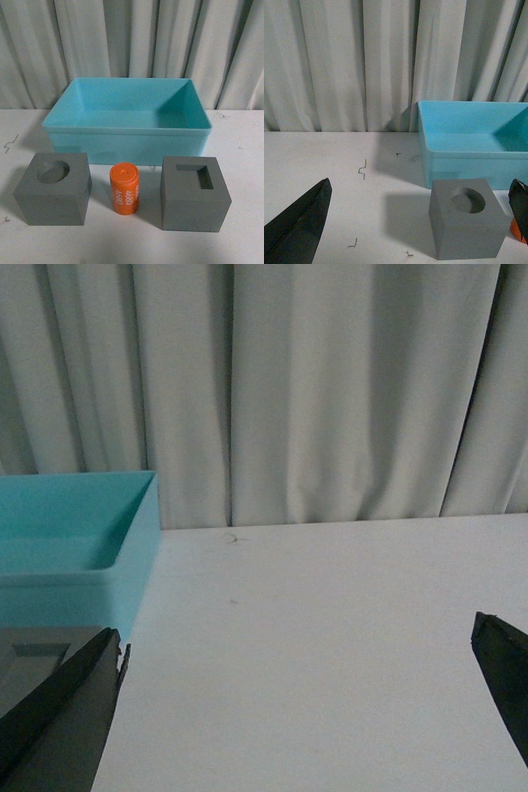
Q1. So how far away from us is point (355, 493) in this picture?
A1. 669 mm.

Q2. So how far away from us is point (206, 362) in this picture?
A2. 537 mm.

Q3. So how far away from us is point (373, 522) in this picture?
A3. 680 mm.

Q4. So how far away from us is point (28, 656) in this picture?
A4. 352 mm.

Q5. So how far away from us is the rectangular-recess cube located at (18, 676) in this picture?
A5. 333 mm.

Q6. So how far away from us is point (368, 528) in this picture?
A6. 664 mm.

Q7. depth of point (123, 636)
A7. 451 mm.

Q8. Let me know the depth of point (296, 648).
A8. 457 mm.

